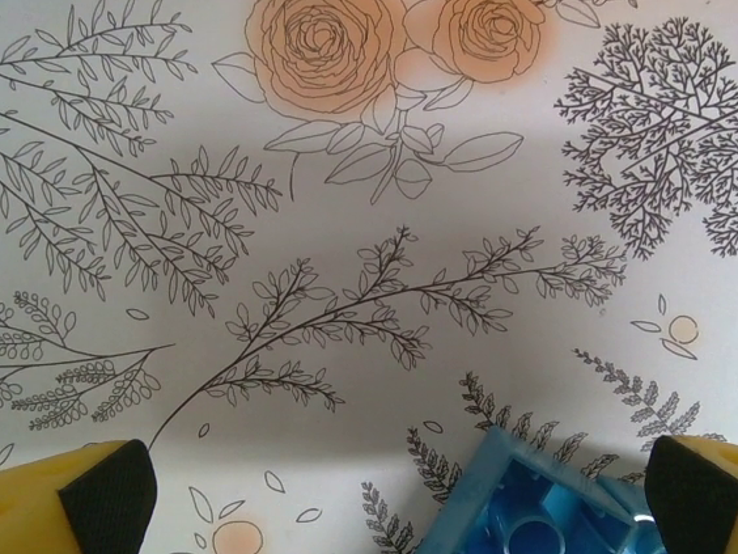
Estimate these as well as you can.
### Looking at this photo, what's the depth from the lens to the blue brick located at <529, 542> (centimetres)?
About 10.8 centimetres.

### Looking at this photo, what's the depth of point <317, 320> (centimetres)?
About 12.9 centimetres.

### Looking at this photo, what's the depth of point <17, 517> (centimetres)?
About 6.6 centimetres.

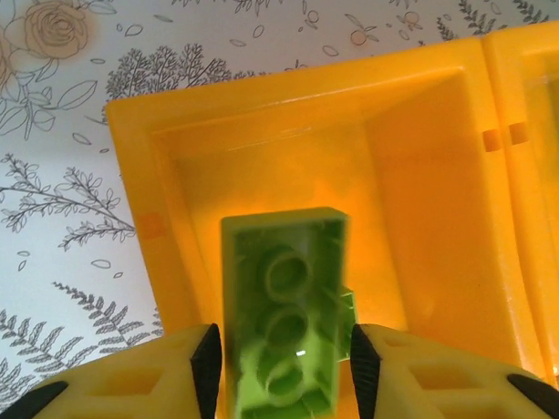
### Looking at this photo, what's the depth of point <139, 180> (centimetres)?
About 9.7 centimetres.

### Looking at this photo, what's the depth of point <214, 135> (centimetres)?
About 12.6 centimetres.

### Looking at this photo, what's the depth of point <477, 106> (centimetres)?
About 11.6 centimetres.

